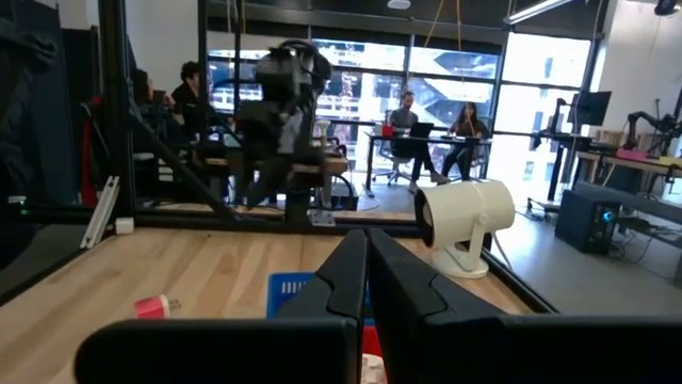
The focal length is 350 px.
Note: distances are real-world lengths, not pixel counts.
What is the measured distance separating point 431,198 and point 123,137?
1.978 feet

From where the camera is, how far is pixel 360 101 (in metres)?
4.272

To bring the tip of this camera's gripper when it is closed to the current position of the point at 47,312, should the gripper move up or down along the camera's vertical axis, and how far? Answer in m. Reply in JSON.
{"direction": "down", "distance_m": 0.136}

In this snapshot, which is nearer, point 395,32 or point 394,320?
point 394,320

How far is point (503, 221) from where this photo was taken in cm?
59.2

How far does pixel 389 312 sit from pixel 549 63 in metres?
5.153

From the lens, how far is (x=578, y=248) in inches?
116.52

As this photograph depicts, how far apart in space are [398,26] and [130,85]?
3.962 m

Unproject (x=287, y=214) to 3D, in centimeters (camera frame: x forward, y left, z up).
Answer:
(75.1, 11.2, -5.6)

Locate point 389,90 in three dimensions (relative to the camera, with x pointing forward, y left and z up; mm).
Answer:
(4254, -621, 1210)

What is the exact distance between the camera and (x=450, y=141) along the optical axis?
12.847ft

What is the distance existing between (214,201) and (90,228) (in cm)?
22.6

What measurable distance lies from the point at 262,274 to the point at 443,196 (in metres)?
0.332

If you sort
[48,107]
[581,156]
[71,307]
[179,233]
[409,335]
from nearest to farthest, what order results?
[409,335] < [71,307] < [179,233] < [48,107] < [581,156]

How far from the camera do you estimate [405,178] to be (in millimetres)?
4093

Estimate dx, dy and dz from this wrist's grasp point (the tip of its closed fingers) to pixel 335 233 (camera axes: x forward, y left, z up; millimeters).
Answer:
(650, 19, -78)

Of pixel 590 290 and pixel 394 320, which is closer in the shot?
pixel 394 320

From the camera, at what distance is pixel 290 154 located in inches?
18.31

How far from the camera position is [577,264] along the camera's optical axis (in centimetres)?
268.3

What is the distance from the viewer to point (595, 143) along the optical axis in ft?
10.985

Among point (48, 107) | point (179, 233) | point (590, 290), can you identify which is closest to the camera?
point (179, 233)

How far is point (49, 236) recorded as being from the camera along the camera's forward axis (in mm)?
654

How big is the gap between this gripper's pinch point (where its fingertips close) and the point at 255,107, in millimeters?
380

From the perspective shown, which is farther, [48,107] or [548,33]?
[548,33]

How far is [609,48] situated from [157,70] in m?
5.036

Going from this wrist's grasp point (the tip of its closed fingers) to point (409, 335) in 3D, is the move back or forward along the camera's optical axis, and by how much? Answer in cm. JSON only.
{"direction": "back", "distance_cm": 4.4}

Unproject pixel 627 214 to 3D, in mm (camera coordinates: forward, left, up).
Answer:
(2920, -2458, -223)
